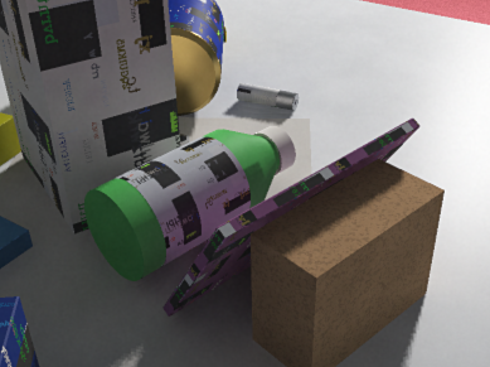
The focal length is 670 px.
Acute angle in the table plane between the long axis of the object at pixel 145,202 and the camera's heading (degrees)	47 deg
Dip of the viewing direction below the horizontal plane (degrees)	34 deg
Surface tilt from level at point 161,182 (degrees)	20 deg
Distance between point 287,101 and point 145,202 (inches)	8.5 inches
